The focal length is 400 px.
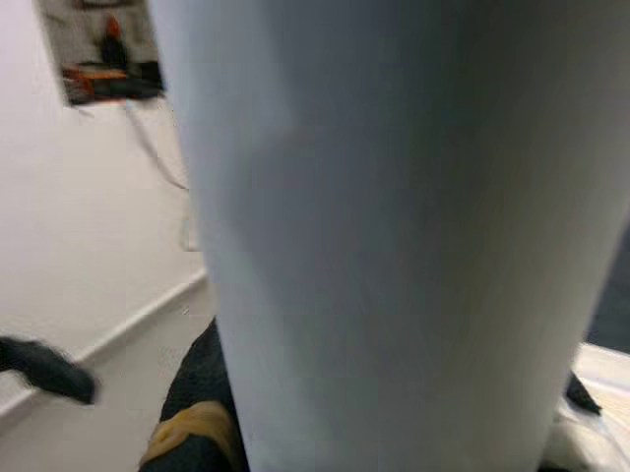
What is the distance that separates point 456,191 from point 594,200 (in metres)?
0.018

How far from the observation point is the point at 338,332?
5.1cm

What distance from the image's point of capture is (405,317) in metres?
0.048

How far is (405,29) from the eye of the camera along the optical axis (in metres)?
0.038

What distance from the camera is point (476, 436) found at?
57 mm

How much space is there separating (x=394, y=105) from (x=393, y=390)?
3.7 centimetres

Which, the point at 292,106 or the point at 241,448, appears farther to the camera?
the point at 241,448

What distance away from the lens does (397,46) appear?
0.128 ft

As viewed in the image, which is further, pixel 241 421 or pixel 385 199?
pixel 241 421

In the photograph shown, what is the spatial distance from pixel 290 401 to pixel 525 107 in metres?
0.049

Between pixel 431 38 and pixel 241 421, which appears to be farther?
pixel 241 421

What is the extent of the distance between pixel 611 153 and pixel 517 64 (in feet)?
0.053

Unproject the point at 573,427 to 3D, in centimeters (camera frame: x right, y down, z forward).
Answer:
(4.0, 3.1, 6.3)

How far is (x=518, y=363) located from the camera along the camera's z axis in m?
0.053

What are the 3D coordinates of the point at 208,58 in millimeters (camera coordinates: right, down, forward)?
(-13, -20, 46)

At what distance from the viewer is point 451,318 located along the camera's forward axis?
0.157ft

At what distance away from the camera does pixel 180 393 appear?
0.066 metres

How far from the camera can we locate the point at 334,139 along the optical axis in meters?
0.043

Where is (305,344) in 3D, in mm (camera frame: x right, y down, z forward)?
(-2, 15, 54)

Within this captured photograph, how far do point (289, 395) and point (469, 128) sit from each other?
4.4 centimetres

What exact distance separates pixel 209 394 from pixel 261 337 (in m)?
0.018
